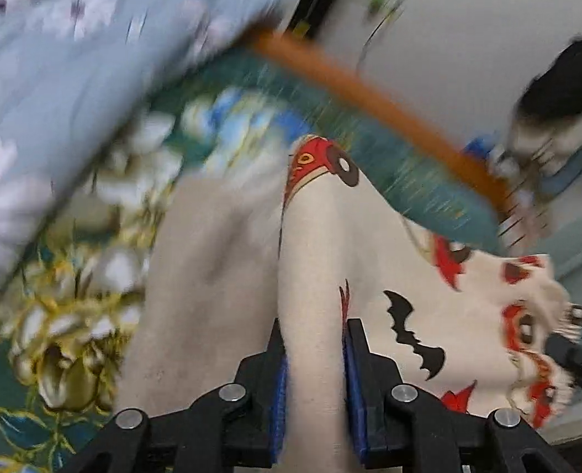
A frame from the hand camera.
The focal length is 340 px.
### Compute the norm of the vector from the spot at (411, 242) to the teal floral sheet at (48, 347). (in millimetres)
308 millimeters

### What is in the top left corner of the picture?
It is a pale blue-grey fabric with a faint, blurry pattern.

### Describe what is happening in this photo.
A dark gripper at the bottom of the view is holding up a piece of cream fabric with red and black patches. Behind it is a green-blue surface covered in a floral pattern, with an orange-brown edge running along one side. The background is blurry, and a pale blue-grey fabric is visible in one corner.

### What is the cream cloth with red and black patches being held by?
The dark gripper jaws

